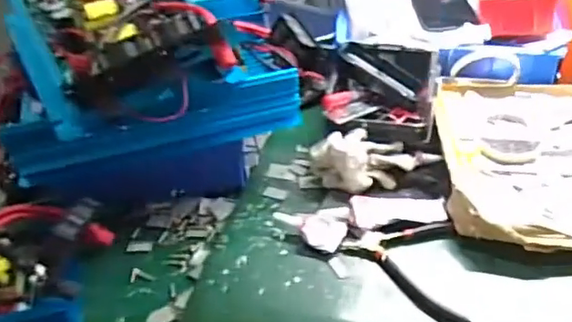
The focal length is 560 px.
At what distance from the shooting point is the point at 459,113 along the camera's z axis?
2.098ft

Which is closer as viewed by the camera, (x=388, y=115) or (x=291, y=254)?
(x=291, y=254)

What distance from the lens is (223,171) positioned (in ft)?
2.23

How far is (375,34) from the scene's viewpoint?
0.70 m

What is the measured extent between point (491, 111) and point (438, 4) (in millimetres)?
207

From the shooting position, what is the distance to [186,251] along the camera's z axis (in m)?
0.57

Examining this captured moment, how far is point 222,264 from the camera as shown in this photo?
54.7 cm

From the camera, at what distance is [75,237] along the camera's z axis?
482mm

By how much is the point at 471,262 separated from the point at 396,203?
0.09m

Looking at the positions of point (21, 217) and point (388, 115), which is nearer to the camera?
point (21, 217)

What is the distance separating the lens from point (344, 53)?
65.2 centimetres

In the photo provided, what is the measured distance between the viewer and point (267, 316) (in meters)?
0.49

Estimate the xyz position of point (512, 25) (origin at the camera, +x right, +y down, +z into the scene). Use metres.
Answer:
(0.286, -0.171, 0.671)

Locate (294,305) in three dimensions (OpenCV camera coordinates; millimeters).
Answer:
(10, 128, 503)

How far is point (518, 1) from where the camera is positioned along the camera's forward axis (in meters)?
0.65

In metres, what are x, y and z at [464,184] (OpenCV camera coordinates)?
(0.181, 0.024, 0.543)

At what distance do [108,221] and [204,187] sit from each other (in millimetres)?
112

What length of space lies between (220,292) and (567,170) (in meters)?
0.39

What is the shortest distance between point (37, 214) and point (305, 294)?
26.6 cm

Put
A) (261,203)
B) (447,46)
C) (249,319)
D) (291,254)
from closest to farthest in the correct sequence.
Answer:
(249,319)
(291,254)
(261,203)
(447,46)

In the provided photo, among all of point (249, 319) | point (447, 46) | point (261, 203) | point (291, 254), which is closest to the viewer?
point (249, 319)

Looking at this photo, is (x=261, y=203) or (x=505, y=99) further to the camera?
(x=505, y=99)

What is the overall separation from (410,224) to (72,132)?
32.0cm
